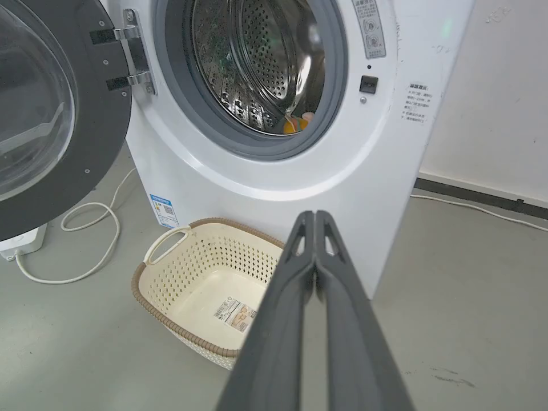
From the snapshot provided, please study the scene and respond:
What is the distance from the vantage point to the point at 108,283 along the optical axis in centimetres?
73.1

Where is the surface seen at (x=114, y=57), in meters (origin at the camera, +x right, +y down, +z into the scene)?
(-0.265, -0.247, 0.489)

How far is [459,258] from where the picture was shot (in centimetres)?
72.4

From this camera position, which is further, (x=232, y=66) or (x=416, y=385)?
(x=232, y=66)

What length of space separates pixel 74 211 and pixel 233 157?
26.28 inches

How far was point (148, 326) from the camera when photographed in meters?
0.635

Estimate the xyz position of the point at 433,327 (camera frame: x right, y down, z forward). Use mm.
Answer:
(357, 275, 588)

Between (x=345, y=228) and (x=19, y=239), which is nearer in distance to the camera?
(x=345, y=228)

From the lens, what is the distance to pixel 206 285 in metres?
0.703

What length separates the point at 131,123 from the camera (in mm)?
626

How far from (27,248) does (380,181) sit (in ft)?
3.071

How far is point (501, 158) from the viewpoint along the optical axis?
77.5cm

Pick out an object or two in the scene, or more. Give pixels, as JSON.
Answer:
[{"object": "white power strip", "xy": [21, 243]}, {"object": "looping white cable", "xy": [115, 229]}]

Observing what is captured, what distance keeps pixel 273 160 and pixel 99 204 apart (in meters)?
0.730

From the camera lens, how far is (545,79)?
24.55 inches

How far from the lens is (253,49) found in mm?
811

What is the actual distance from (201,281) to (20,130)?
448 mm
